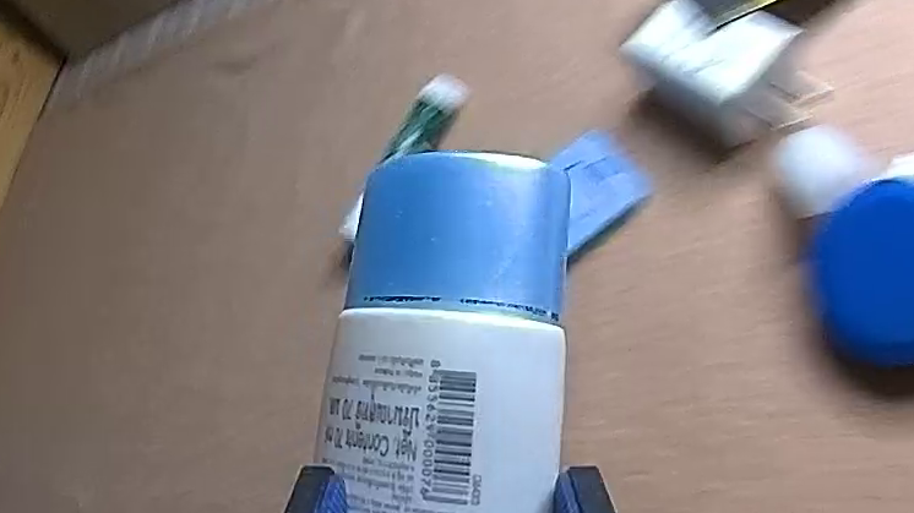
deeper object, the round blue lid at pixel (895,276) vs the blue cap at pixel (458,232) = round blue lid
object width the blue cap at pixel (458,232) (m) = 0.04
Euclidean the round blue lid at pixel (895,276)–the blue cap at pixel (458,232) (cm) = 12
